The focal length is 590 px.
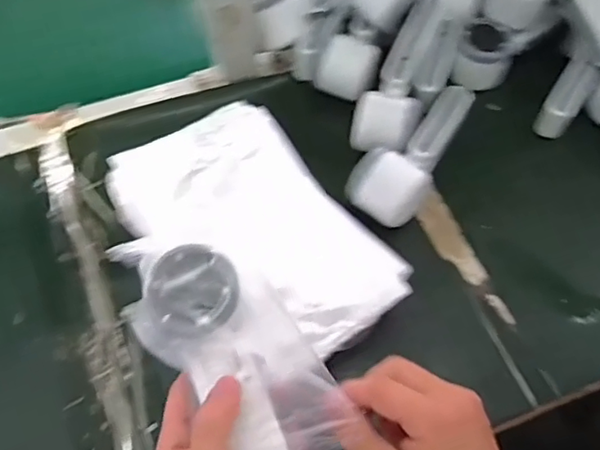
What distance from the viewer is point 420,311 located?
0.524 meters

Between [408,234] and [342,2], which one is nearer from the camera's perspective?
[408,234]

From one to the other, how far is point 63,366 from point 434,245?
1.115ft

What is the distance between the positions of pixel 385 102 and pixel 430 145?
2.26 inches

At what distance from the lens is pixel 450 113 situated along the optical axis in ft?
1.849

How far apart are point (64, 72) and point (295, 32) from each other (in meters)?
0.564

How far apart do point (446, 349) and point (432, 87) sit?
258mm

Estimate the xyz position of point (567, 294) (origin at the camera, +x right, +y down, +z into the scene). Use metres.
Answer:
(0.246, 0.064, 0.540)

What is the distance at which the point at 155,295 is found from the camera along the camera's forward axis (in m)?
0.359

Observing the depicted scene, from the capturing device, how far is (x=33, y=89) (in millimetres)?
1022

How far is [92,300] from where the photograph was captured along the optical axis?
50.5 centimetres

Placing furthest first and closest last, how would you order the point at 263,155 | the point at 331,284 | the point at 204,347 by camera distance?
the point at 263,155
the point at 331,284
the point at 204,347

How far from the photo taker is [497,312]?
51.0cm

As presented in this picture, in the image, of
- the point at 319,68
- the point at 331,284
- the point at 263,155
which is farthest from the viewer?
the point at 319,68

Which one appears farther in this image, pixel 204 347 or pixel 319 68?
pixel 319 68

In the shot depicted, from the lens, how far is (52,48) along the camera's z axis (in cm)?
98.2

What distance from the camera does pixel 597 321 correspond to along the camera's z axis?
51.7cm

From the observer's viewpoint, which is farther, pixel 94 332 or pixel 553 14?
pixel 553 14

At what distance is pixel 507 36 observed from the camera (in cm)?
60.7

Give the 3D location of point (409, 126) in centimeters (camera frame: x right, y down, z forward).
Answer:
(10.1, -9.1, 54.3)

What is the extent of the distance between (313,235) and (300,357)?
14.7 centimetres

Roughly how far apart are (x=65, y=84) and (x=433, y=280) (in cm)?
76.9

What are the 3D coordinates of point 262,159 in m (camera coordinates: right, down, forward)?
(-0.033, -0.057, 0.510)
